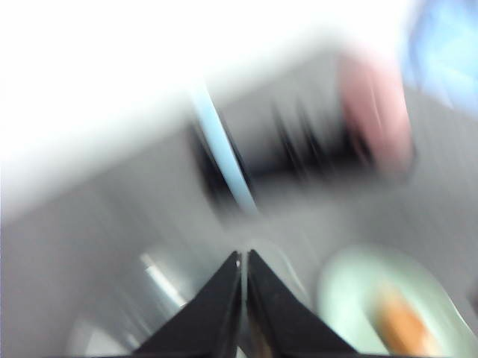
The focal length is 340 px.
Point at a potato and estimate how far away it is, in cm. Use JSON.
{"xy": [403, 328], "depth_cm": 47.2}
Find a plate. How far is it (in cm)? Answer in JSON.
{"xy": [351, 298], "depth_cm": 52.4}
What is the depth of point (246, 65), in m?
0.901
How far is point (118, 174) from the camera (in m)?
0.663
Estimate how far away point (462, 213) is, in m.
0.638
